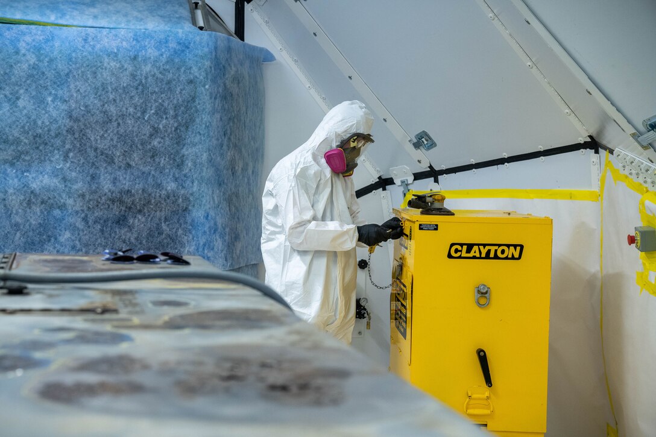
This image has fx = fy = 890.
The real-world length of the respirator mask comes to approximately 0.24 metres.
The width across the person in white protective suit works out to 0.65 metres.
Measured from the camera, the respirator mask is 4.16 metres away.
